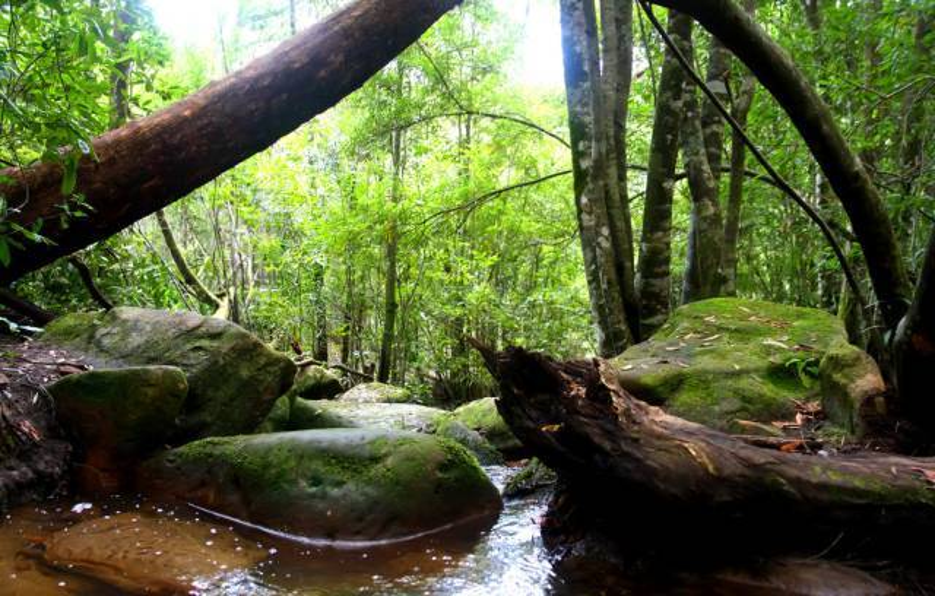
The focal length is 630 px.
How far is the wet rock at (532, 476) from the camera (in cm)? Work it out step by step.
Edge pixels: (502, 495), (554, 473)
True size ≈ 39.1 cm
Size in pixels = √((554 − 502)² + (495 − 473)²) = 56 px
Depth = focal length × true size ÷ size in pixels = 630 × 39.1 ÷ 56 = 439.9 cm
